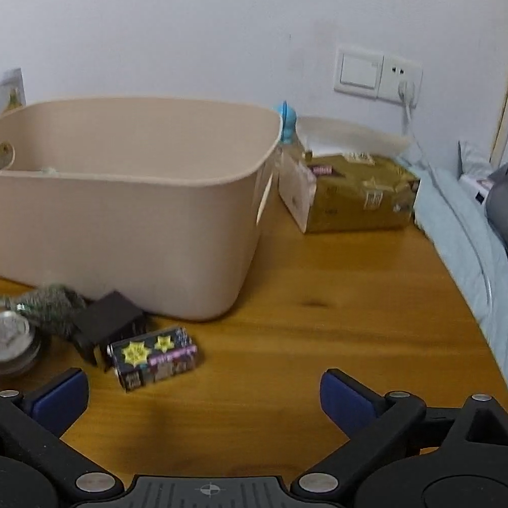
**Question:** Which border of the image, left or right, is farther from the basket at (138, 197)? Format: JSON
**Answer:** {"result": "right"}

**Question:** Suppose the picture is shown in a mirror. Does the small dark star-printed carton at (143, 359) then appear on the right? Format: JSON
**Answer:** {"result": "yes"}

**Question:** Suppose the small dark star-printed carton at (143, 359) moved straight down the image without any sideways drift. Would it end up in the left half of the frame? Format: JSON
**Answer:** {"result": "yes"}

